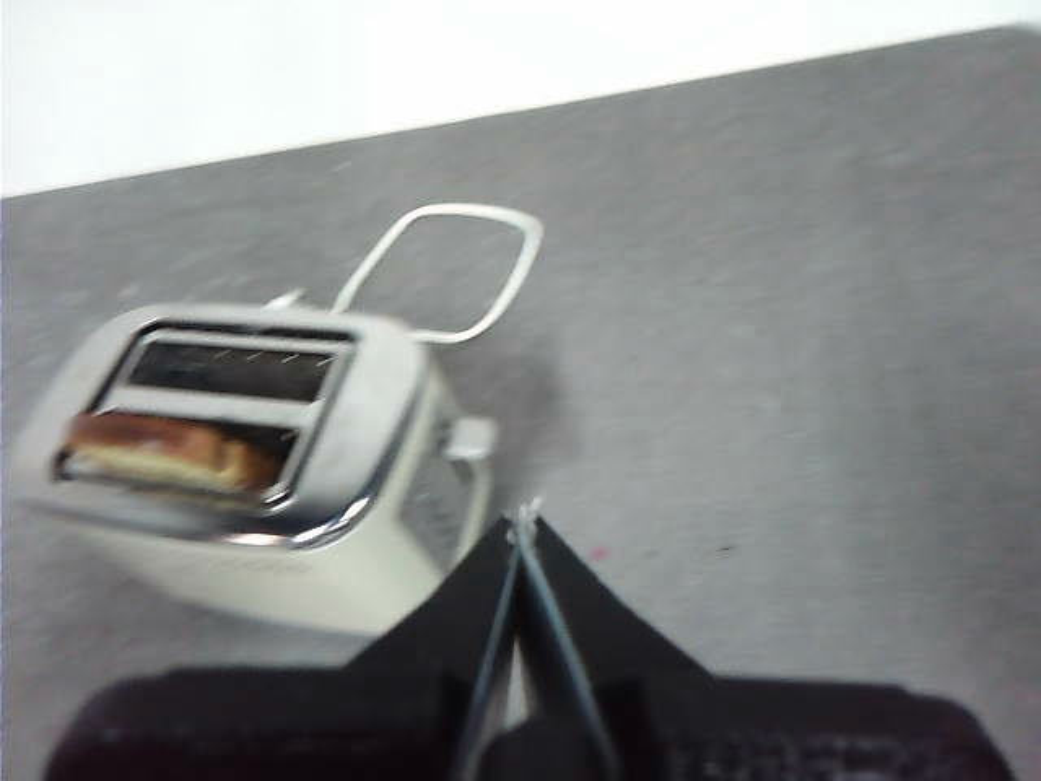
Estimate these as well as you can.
What is the length of the bread near (182, 454) at its widest or tallest, whichever is longer?
approximately 12.5 cm
